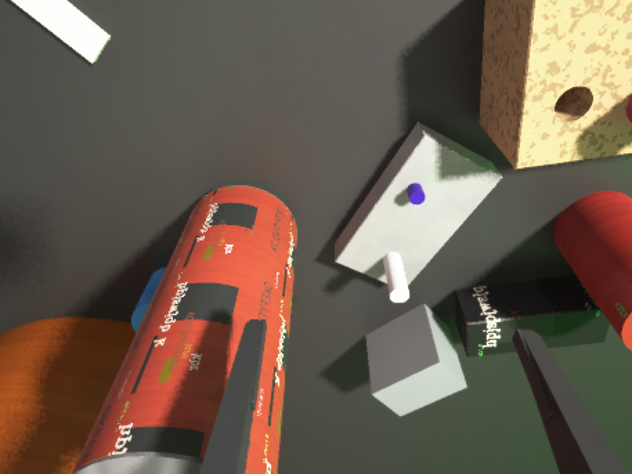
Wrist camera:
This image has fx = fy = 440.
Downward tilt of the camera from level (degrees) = 54
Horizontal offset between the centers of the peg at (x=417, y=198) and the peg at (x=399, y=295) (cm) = 3.9
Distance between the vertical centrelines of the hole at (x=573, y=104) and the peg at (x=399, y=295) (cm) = 9.6
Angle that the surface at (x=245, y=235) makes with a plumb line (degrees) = 0
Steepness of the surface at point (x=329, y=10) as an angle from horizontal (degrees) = 0
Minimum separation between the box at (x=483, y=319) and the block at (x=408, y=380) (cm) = 0.5
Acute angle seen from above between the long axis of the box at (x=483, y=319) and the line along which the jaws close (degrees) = 13
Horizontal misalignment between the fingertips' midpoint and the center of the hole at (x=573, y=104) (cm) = 7.3
